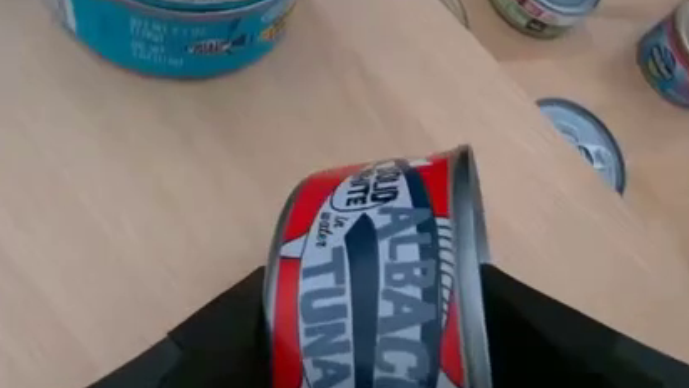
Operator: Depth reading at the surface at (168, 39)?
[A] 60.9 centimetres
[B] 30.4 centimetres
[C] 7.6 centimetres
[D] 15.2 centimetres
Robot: D
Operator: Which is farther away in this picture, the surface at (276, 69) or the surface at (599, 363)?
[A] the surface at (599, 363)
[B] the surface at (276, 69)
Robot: B
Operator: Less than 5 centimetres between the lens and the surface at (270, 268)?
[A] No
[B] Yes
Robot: A
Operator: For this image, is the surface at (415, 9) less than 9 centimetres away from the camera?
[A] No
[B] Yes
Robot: A
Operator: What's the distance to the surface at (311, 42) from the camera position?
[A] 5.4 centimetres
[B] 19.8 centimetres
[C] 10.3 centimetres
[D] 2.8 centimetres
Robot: B
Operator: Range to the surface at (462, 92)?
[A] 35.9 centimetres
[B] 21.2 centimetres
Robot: B
